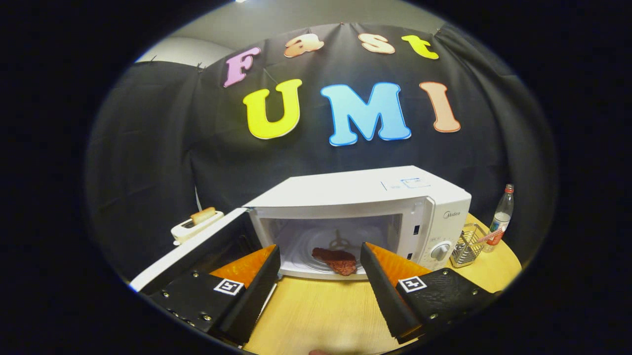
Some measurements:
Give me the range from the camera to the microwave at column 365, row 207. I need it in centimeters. 21.0 cm
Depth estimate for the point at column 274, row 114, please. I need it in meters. 0.648 m
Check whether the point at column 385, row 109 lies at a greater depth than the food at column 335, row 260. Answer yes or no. Yes
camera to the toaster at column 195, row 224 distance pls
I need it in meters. 0.370 m
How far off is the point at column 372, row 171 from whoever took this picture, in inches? 15.9 in
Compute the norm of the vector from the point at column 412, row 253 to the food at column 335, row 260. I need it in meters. 0.159 m
